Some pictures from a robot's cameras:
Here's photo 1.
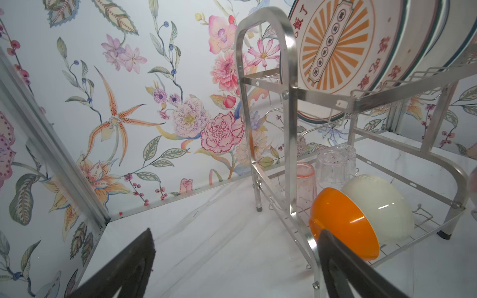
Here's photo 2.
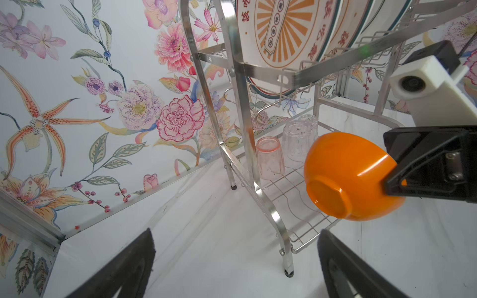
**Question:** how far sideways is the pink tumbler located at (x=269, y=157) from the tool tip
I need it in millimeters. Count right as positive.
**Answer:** 80

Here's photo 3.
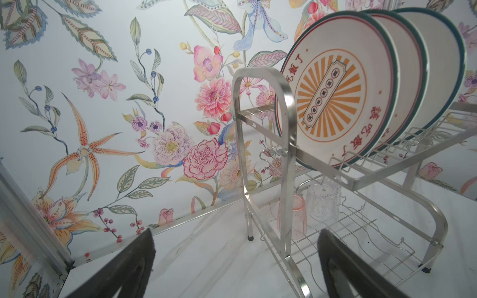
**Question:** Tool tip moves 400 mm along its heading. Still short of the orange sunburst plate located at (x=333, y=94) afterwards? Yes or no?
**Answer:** No.

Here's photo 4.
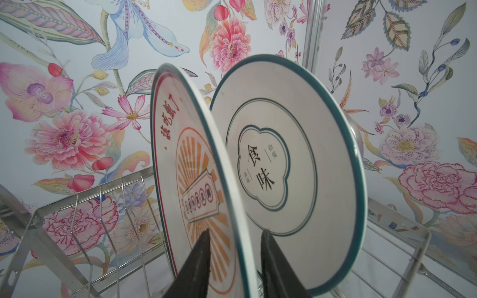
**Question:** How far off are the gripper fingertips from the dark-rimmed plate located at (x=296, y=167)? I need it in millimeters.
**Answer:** 76

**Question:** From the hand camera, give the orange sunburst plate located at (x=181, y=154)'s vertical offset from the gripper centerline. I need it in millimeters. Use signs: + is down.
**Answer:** -14

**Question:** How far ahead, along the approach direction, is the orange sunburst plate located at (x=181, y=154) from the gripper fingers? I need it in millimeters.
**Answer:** 68

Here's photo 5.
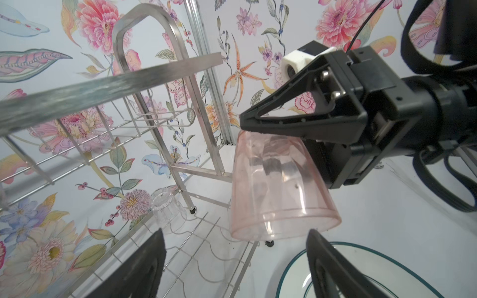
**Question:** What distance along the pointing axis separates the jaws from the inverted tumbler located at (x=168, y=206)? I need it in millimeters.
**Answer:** 197

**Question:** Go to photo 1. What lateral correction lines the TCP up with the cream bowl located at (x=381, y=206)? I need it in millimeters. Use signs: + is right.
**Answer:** 232

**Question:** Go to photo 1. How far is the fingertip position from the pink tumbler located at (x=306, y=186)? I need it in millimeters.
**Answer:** 321

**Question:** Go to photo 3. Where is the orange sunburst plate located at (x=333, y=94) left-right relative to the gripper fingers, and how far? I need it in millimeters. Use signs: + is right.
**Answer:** 141

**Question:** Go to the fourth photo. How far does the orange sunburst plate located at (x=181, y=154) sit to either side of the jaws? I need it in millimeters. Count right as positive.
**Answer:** -47

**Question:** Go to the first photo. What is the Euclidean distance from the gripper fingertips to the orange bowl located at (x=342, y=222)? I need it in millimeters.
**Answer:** 238

